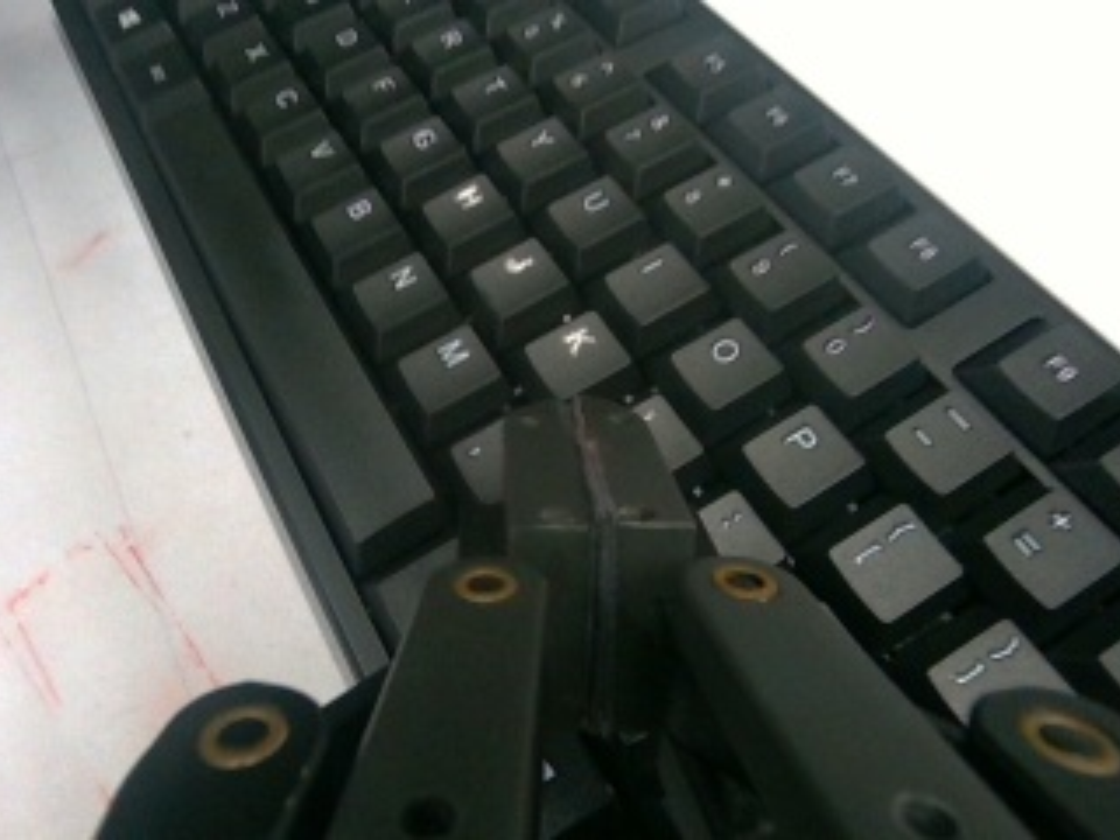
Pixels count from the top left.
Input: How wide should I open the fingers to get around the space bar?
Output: 1.5 cm.
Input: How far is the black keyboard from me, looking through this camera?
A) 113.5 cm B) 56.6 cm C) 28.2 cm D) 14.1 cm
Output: D
